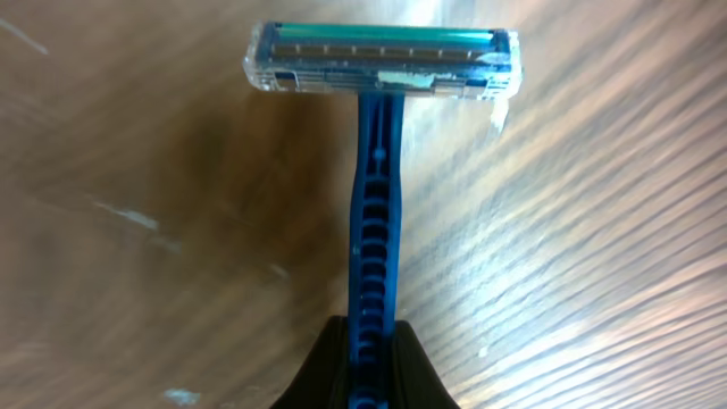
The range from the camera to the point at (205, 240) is 10.8cm.
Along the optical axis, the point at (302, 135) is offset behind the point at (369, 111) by 3.0cm.
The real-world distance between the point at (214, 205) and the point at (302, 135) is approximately 3.2cm.
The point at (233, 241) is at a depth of 10.8cm.
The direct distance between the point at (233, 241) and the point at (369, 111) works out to 6.2cm.
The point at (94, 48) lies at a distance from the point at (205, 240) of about 5.5cm.
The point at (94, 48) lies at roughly 8.9cm from the camera.
